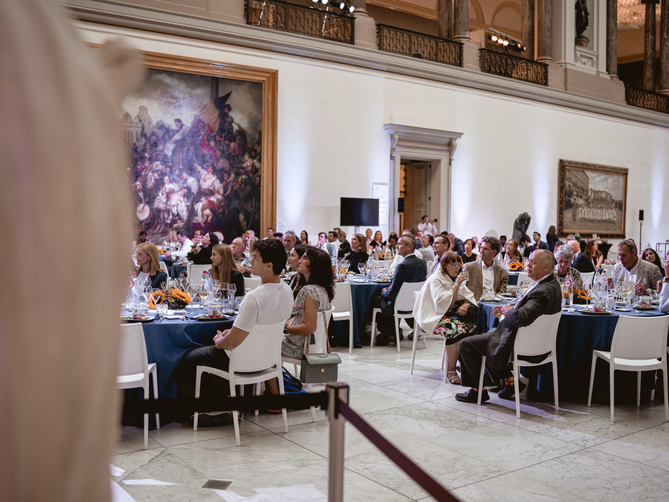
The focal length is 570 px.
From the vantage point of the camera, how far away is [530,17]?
1731cm

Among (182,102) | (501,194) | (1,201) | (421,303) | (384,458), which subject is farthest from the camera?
(501,194)

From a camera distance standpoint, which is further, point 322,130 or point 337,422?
point 322,130

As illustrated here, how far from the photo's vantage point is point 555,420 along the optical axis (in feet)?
15.4

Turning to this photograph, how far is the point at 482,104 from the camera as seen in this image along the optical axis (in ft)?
51.9

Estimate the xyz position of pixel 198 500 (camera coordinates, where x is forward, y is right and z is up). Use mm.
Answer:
(3125, -746, -1366)

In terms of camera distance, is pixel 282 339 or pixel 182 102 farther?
pixel 182 102

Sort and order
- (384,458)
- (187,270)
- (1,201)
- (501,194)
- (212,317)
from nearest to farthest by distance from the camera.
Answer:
1. (1,201)
2. (384,458)
3. (212,317)
4. (187,270)
5. (501,194)

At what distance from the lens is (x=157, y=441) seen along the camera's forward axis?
4.07 m

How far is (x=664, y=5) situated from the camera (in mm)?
19848

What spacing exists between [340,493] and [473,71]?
597 inches

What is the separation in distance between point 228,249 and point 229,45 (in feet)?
25.9

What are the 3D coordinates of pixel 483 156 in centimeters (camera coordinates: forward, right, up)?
(1593, 418, 267)

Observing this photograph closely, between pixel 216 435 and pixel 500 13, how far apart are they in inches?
915

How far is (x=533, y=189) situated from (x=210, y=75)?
10086 millimetres

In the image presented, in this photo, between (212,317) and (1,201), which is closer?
(1,201)

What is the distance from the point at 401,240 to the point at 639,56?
24.8 metres

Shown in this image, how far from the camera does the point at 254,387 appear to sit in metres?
4.52

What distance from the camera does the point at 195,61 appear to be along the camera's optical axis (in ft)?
38.5

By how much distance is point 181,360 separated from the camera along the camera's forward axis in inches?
177

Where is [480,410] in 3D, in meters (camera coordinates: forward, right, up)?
(4.94, 1.27, -1.39)

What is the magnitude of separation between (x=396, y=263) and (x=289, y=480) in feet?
19.0

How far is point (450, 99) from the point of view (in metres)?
15.2
